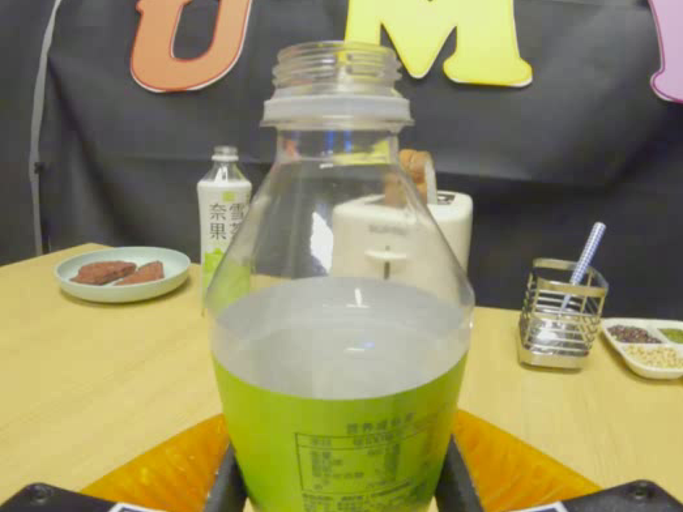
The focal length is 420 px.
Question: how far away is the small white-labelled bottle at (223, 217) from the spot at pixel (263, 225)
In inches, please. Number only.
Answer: 13.1

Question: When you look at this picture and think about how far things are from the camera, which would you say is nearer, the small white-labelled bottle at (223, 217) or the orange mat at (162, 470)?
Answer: orange mat

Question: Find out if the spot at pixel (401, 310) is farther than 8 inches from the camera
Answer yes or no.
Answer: no

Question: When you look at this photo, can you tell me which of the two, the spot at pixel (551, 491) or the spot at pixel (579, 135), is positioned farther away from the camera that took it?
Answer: spot at pixel (579, 135)

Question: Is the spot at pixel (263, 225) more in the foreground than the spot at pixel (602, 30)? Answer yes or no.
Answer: yes

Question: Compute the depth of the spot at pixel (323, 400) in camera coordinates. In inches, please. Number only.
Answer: 3.2

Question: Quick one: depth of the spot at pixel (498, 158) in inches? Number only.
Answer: 22.3

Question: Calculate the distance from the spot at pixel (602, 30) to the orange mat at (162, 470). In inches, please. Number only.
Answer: 29.9

